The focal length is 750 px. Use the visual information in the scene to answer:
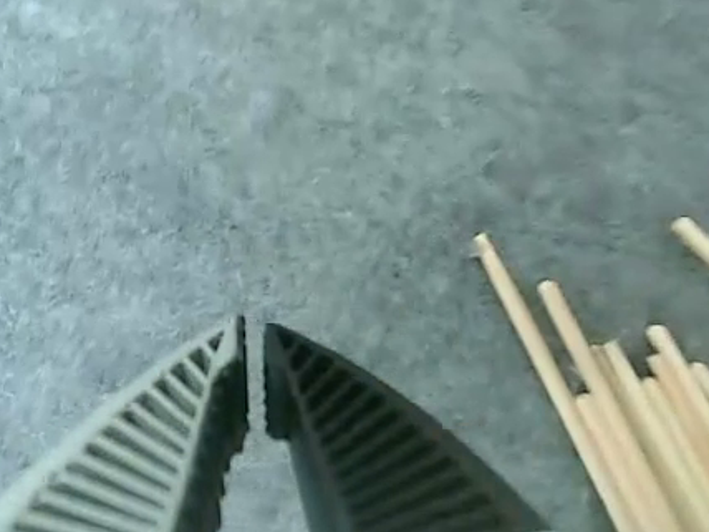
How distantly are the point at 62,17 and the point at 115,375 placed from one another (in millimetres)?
119

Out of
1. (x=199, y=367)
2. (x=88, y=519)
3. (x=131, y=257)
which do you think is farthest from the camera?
(x=131, y=257)

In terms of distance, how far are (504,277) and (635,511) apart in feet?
0.254

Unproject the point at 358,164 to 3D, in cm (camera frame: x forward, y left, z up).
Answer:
(24.1, -0.1, 3.3)

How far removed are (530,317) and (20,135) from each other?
0.568 ft

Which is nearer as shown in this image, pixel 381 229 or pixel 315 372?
pixel 315 372

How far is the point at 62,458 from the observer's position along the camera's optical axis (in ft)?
0.311

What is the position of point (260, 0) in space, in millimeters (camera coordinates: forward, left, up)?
(244, 31, 89)

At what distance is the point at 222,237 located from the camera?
237mm

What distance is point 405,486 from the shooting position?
94 millimetres

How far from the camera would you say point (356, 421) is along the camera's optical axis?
0.108 m

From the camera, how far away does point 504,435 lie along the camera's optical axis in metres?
0.239

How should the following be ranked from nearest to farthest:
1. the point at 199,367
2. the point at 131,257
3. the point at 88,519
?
the point at 88,519, the point at 199,367, the point at 131,257

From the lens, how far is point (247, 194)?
0.782ft

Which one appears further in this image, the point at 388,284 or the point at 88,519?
the point at 388,284

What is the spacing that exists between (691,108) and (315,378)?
18.9 cm

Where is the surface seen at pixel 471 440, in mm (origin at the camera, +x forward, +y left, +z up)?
(238, -36, -53)

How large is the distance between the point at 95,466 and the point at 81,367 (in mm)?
147

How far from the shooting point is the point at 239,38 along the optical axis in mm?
242

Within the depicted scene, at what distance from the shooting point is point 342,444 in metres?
0.103

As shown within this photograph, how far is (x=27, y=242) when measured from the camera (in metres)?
0.233

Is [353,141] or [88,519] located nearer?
[88,519]

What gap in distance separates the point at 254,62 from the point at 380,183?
58mm
